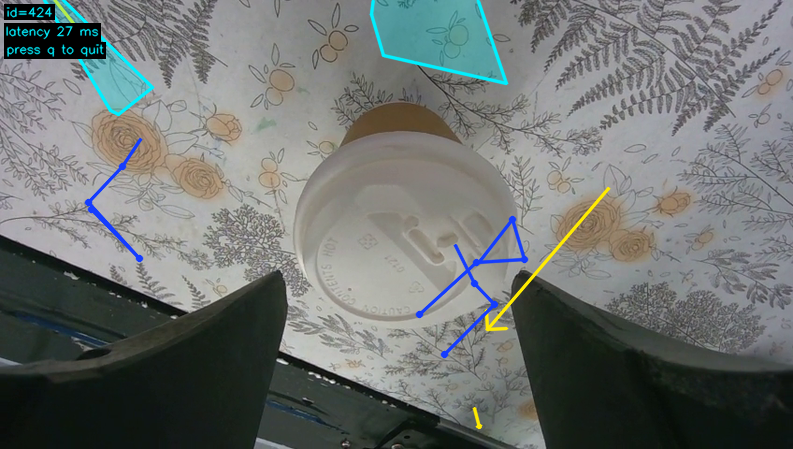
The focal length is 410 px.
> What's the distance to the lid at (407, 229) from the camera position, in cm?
15 cm
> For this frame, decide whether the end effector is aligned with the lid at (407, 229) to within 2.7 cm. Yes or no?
yes
